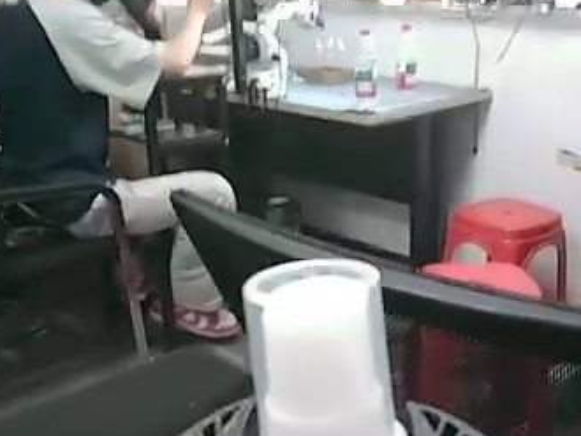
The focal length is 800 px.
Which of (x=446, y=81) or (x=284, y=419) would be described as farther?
(x=446, y=81)

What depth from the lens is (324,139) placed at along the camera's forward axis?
98.22 inches

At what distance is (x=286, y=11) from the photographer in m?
2.554

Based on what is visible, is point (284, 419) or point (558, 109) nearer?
point (284, 419)

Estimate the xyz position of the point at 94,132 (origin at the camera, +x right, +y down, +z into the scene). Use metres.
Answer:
(-0.473, -0.205, 2.029)

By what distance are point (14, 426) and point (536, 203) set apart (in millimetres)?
1818

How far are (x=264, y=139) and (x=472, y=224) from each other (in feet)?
2.653

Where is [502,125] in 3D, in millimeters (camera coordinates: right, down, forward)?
(612, -268, 2283)

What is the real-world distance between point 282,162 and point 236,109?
223 millimetres

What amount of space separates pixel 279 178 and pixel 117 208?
0.821m

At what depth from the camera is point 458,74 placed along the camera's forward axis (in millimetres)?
2358

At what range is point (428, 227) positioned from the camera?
7.863 ft

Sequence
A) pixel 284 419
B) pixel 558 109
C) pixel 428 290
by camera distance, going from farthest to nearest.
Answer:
pixel 558 109
pixel 428 290
pixel 284 419

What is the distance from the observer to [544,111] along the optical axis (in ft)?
7.130

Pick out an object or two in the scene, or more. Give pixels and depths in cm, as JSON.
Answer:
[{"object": "red stool", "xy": [507, 241], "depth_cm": 208.4}]

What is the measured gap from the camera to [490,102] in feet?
7.539

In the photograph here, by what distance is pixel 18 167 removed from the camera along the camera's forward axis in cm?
199.6

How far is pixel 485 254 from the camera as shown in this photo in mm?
2139
